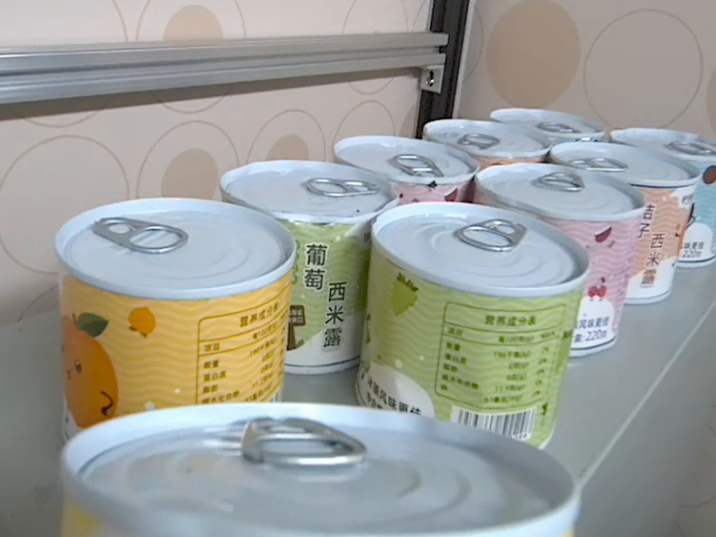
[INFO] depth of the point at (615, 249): 27.8 cm
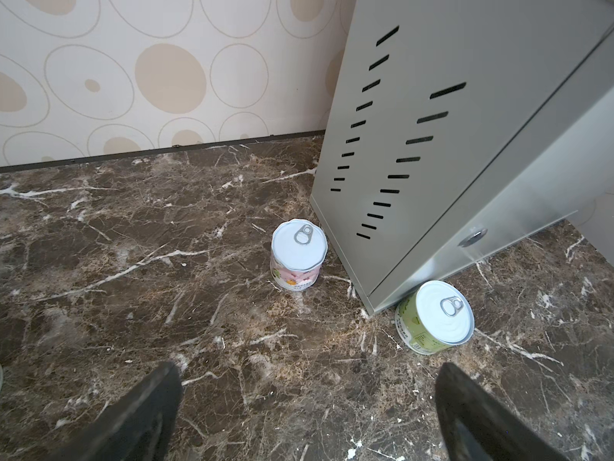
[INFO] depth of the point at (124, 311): 32.1 cm
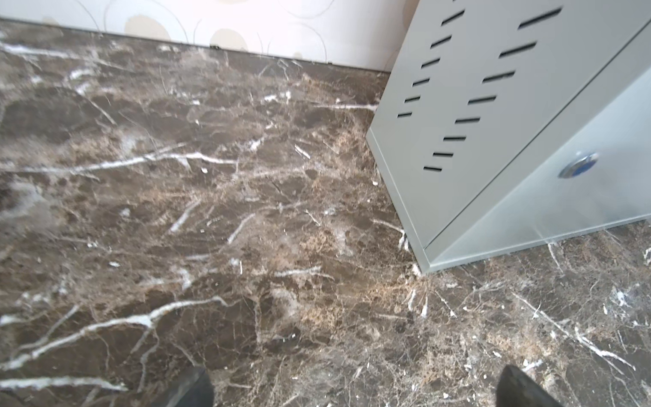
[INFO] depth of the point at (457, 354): 27.8 cm
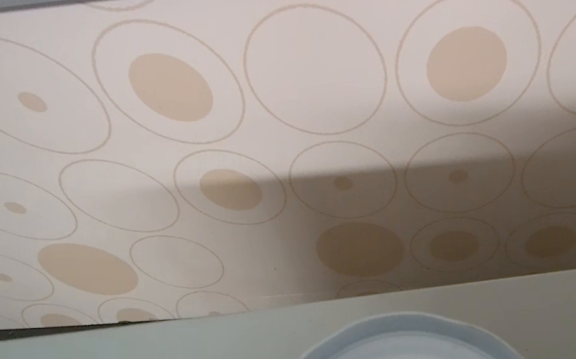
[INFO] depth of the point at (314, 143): 38.2 cm
